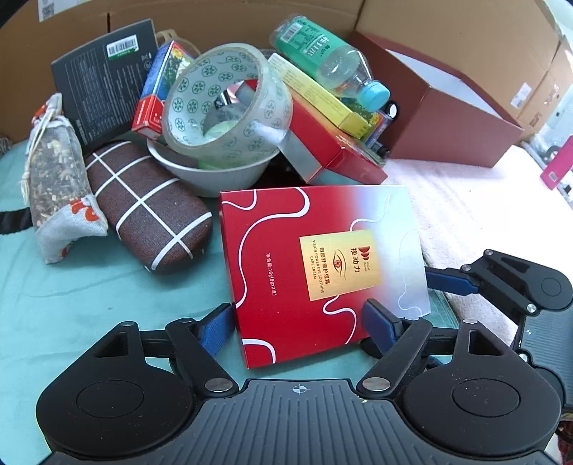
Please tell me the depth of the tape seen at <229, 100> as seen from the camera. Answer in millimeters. 212 mm
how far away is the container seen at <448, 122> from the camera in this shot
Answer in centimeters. 25.9 cm
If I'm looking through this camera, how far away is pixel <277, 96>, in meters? 0.158 m
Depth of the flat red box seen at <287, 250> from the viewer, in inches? 6.0 in
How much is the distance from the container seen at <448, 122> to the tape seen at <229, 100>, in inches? 9.6 in
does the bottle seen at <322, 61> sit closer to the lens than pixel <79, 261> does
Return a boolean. false
